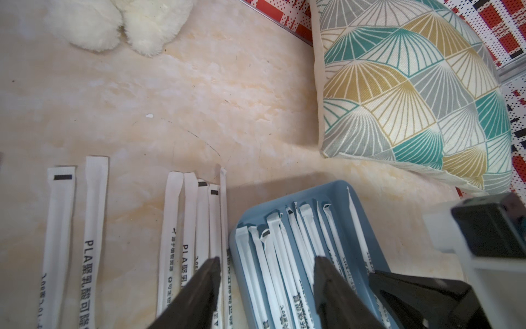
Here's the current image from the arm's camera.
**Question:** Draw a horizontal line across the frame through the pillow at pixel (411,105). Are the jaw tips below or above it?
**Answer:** below

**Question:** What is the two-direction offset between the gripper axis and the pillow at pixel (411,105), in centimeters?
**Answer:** 18.0 cm right, then 4.4 cm up

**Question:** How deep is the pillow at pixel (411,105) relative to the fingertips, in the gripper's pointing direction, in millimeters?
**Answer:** 171 mm

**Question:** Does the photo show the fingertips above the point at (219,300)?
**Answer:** yes

